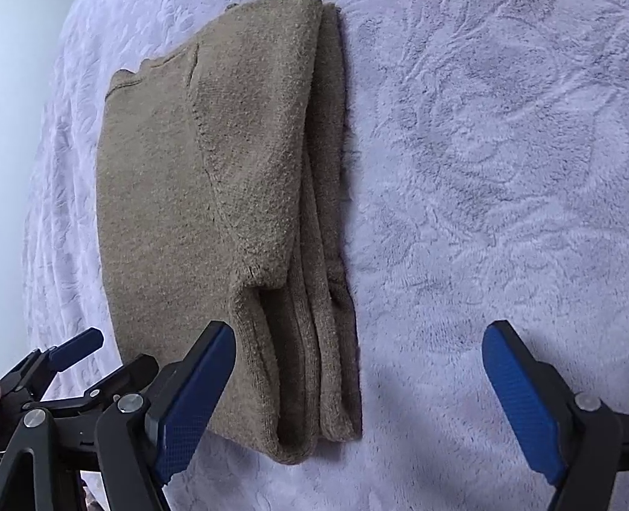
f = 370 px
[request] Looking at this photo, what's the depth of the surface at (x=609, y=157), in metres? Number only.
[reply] 0.109
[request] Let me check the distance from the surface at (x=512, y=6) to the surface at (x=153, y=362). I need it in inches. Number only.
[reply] 12.6
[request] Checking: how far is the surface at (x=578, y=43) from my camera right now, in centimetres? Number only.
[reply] 11.3
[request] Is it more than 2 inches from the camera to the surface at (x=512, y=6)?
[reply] Yes
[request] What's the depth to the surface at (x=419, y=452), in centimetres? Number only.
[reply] 16.2
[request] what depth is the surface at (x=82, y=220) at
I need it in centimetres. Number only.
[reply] 45.9
